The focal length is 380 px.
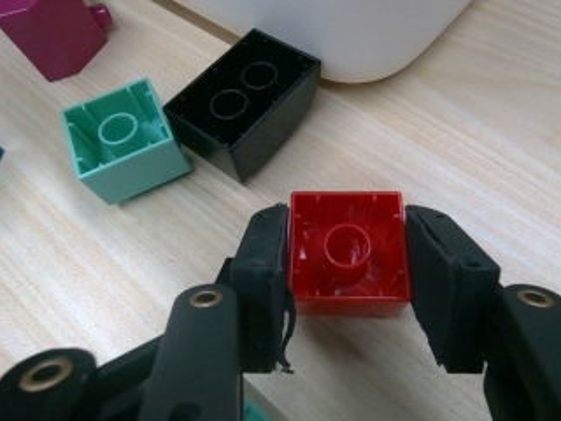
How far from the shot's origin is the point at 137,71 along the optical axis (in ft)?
0.57

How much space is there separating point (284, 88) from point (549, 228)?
10.2 centimetres

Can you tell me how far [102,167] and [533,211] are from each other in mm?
142

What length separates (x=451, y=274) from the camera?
68 mm

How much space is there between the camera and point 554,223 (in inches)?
4.70

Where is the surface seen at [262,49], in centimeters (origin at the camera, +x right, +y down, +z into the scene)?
(-0.6, -5.9, 14.1)

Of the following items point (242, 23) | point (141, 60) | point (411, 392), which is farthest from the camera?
point (141, 60)

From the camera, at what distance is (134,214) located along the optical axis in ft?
0.46

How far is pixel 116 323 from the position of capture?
0.12m

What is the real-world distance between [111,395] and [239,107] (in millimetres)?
99

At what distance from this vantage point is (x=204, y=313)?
0.07 meters

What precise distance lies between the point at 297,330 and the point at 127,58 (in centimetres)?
14.5

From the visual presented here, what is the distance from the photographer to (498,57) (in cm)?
15.5

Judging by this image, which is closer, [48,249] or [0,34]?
[48,249]

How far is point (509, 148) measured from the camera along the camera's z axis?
0.13 meters

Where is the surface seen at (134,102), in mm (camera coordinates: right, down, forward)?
(-53, -39, 142)

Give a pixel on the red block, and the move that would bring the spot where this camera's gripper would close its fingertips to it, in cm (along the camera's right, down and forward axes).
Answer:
(346,255), offset (-0.1, 0.5, -1.2)

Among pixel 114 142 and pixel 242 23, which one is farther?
pixel 242 23
